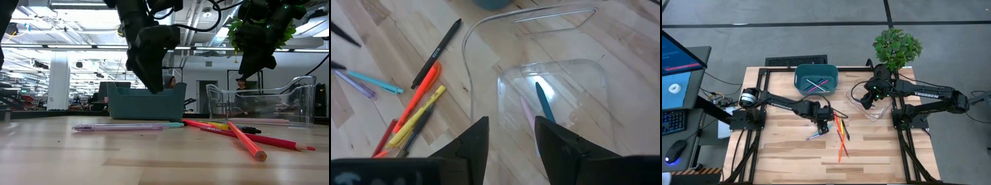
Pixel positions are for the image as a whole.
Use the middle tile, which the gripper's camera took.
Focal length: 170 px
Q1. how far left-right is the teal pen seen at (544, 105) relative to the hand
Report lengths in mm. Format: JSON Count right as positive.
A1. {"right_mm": 56}

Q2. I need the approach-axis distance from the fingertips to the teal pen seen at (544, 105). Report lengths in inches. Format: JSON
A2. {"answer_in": 4.5}

